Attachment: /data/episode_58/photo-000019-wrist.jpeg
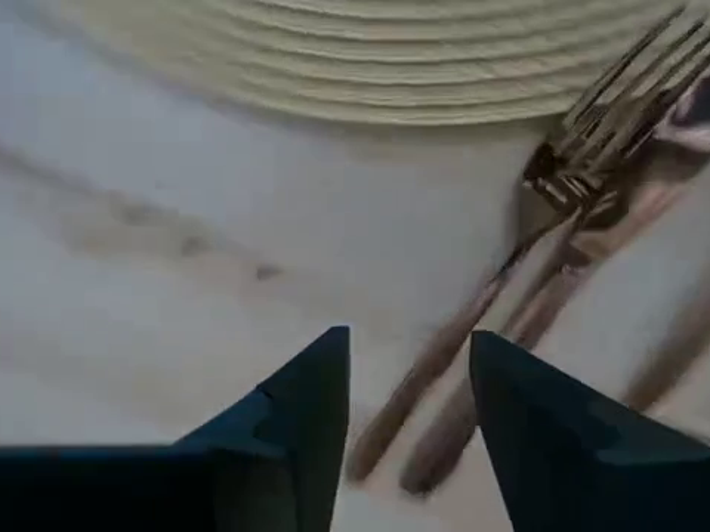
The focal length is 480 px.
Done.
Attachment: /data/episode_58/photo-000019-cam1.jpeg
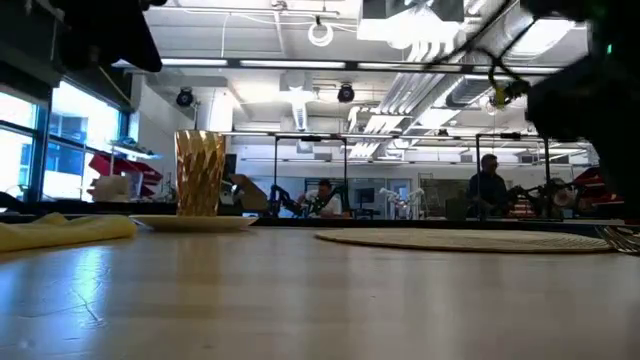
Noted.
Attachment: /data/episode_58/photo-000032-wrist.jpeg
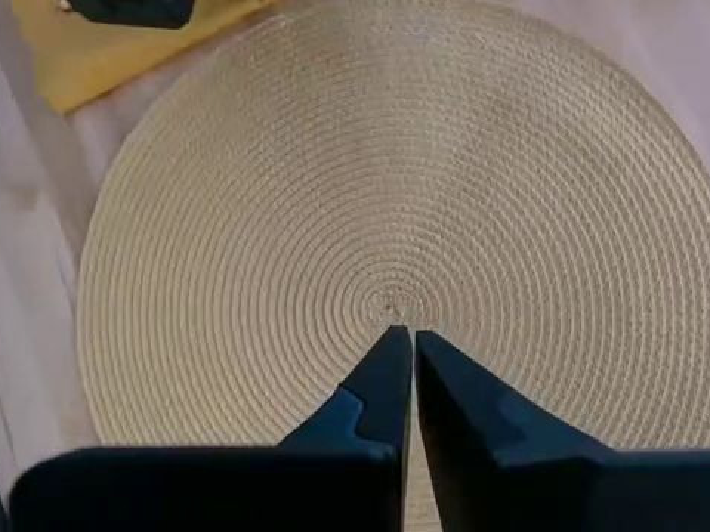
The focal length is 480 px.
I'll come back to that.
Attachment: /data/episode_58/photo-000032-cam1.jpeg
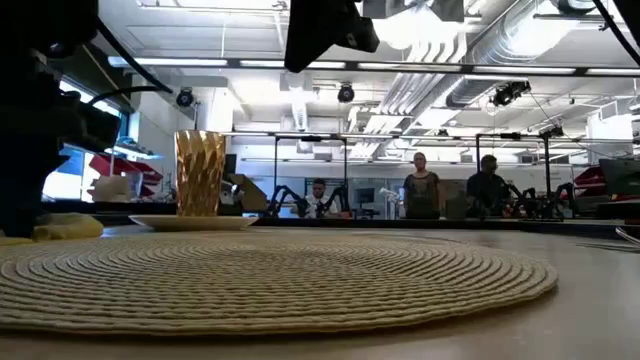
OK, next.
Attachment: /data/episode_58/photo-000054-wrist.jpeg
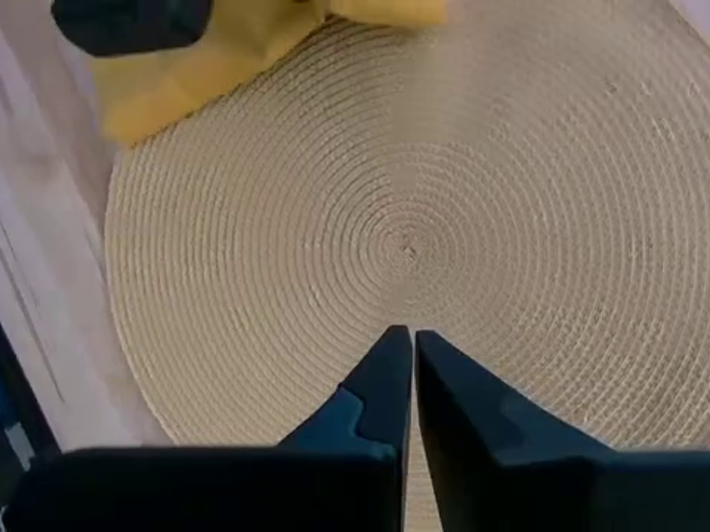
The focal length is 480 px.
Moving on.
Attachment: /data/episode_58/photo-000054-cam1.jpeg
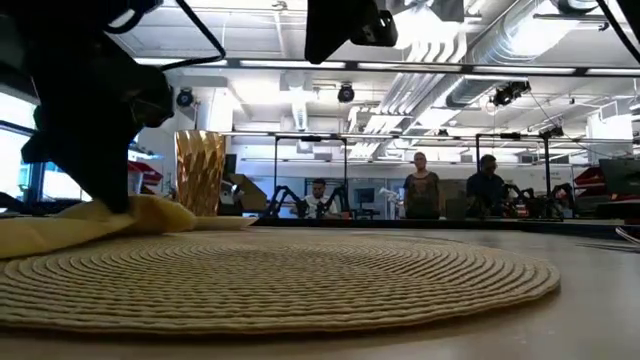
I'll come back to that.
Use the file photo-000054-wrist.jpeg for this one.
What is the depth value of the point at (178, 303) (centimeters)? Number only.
29.7
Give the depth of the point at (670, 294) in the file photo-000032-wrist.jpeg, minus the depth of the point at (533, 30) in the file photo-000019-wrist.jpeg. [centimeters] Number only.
13.2
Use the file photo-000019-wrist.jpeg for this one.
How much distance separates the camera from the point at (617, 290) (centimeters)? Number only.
14.2
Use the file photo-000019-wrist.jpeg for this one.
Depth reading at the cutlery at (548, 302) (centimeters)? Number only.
14.7
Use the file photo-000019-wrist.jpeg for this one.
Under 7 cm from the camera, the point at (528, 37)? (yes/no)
no
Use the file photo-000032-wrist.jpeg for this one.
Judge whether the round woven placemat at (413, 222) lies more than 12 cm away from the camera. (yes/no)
yes
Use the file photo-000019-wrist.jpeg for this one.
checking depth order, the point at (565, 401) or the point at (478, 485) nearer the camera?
point at (565, 401)
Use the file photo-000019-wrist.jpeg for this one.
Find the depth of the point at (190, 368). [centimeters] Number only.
18.4
